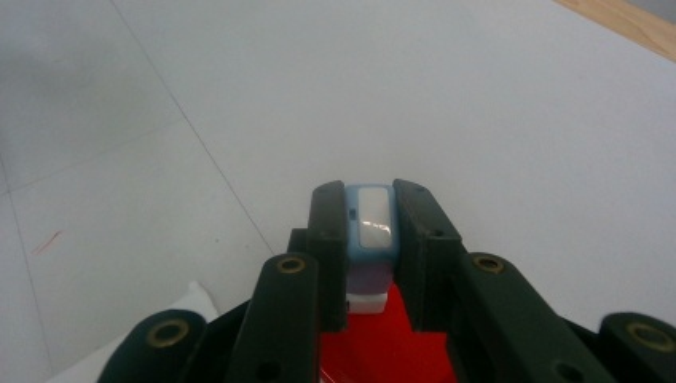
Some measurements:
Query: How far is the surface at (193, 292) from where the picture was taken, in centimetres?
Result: 14.5cm or so.
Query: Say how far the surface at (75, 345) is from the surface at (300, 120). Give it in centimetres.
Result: That's roughly 14.5cm.
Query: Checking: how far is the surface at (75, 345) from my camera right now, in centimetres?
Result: I'd say 13.3cm.
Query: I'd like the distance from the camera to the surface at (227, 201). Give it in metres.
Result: 0.170m, roughly.
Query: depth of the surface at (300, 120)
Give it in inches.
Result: The depth is 7.9in.
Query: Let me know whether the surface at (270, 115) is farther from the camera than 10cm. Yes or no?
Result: yes
